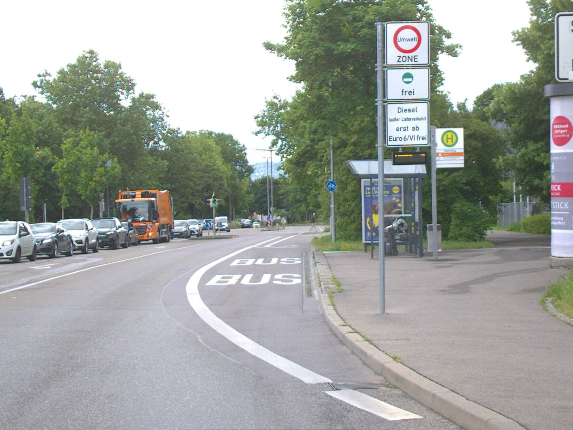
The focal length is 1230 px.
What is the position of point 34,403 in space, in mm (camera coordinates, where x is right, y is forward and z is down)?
(-2026, 9825, 1503)

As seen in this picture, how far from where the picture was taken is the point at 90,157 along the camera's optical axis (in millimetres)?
75426

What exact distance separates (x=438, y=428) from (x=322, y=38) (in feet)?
108

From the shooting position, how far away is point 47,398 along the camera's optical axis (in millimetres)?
10093

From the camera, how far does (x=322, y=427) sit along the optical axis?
345 inches

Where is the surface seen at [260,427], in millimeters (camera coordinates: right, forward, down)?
(-185, 8734, 1503)

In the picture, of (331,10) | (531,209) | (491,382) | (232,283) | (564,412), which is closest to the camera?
(564,412)

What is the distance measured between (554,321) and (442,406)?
7547mm

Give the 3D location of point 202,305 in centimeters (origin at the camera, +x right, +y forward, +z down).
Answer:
(-139, 2035, 148)

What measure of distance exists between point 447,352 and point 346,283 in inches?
405

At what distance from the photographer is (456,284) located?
22492 mm

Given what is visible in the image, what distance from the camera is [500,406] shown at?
8711mm

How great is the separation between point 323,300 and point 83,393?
36.7 feet

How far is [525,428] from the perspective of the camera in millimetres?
7833

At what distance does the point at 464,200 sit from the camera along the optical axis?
4622 cm

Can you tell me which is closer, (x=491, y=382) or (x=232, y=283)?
(x=491, y=382)

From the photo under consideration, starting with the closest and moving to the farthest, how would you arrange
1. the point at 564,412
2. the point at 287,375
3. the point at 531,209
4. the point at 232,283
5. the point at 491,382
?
the point at 564,412
the point at 491,382
the point at 287,375
the point at 232,283
the point at 531,209

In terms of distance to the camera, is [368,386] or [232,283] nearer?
[368,386]

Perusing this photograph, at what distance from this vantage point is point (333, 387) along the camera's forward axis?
10549 mm

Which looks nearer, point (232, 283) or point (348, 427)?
point (348, 427)

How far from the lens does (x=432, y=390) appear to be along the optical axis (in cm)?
958

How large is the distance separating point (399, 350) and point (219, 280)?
48.1 ft

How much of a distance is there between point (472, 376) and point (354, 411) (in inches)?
57.1
